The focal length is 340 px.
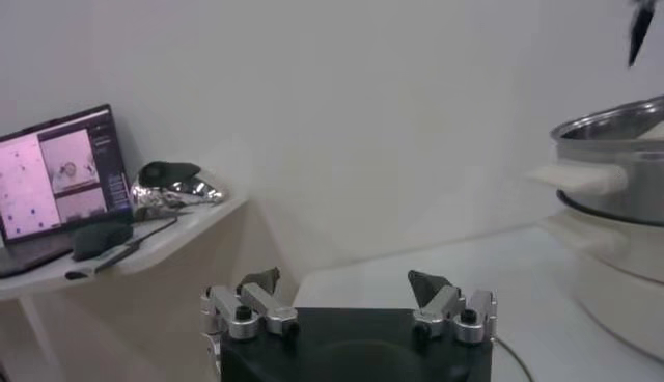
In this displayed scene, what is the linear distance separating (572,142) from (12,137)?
1061 mm

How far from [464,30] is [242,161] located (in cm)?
50.7

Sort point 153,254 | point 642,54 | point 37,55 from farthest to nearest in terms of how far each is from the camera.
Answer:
point 37,55, point 642,54, point 153,254

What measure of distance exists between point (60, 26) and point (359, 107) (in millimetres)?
656

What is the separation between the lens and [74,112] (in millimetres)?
756

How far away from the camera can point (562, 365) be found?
35.4 cm

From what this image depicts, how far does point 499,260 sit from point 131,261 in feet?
1.856

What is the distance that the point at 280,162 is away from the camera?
725mm

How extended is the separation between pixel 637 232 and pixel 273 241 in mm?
626

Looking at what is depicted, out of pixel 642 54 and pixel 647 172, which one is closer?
pixel 647 172

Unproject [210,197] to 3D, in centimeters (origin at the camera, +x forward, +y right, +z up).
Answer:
(68.4, -24.8, -1.0)

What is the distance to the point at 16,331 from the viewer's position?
82.8 centimetres

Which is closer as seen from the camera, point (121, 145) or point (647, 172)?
point (647, 172)

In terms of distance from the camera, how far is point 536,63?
623 mm

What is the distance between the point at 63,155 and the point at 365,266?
2.322 feet

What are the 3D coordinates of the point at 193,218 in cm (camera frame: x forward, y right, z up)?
(58.1, -23.9, -4.4)

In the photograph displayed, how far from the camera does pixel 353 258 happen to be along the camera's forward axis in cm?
75.3

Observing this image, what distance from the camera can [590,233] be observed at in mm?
323

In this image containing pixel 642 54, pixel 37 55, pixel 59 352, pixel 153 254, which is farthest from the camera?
pixel 59 352

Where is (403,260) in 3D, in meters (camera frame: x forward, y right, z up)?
(0.695, 0.141, -0.137)

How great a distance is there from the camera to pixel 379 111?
26.62 inches

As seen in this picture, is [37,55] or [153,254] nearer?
[153,254]

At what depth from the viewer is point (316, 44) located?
661 millimetres
